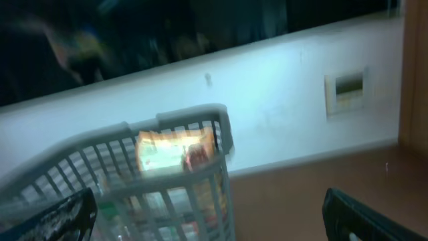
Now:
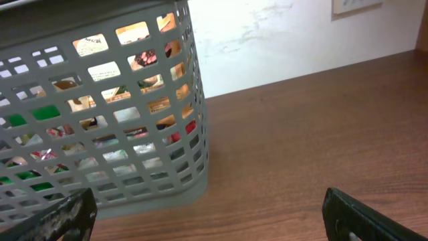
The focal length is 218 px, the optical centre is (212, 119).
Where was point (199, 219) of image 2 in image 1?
out of view
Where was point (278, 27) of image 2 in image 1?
[284, 122]
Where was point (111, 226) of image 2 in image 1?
out of view
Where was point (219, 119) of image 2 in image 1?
[238, 198]
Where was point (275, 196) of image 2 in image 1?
out of view
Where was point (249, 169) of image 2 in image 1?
out of view
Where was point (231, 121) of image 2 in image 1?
[248, 201]
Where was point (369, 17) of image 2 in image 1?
[356, 115]
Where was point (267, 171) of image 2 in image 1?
out of view
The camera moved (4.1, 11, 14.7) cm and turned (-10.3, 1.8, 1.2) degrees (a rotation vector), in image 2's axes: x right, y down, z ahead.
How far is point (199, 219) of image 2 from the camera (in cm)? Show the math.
In image 1: out of view, so can't triangulate
Depth by eye ≈ 28.7 cm
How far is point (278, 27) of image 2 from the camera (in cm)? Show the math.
In image 1: (284, 122)
Lens distortion: small
Without the rotation = (284, 122) rotated by (10.3, -1.8, -1.2) degrees = (277, 81)
Shift in y = 81 - 27 = 54 px
Pixels from centre = 81 - 119 = -38 px
Depth = (focal length · move down - pixels from centre · move ahead) / shift = (218 · 11 - (-38) · 14.7) / 54 = (2398 - (-558.6)) / 54 = 2956.6 / 54 = 54.8 cm
